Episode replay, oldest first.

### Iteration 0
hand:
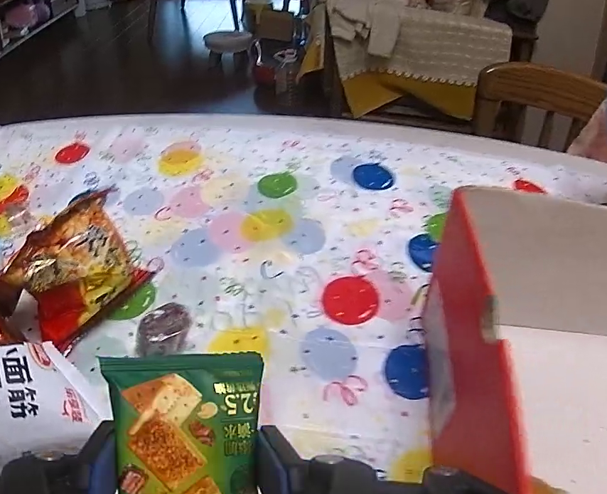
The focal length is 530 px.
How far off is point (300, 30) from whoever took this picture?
roughly 288.7 centimetres

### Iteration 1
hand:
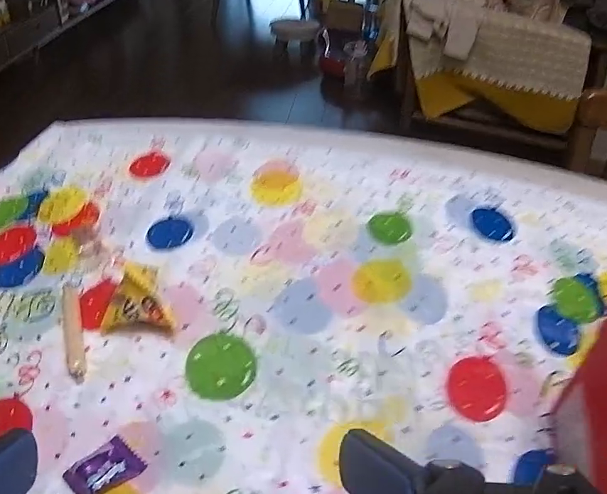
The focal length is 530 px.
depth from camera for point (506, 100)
roughly 188.9 centimetres
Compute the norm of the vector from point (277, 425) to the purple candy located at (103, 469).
roughly 10.3 centimetres
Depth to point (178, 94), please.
roughly 239.7 centimetres
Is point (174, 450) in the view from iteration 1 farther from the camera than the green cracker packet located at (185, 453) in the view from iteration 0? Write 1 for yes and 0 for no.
1
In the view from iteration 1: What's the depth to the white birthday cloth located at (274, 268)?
roughly 39.7 centimetres
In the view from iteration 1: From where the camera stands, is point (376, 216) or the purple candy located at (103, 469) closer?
the purple candy located at (103, 469)
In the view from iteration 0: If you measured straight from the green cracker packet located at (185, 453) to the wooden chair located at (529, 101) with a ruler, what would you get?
roughly 92.6 centimetres
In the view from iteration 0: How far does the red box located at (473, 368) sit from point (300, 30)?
roughly 294.1 centimetres
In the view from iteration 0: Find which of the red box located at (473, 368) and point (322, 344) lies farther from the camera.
point (322, 344)
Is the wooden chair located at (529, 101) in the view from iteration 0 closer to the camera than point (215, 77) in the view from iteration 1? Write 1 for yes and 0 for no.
1
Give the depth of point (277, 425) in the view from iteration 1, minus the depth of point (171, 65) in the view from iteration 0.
-261.3 centimetres
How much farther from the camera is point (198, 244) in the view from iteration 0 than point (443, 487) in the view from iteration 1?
34.7 centimetres
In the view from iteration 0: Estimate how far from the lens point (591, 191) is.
roughly 56.5 centimetres
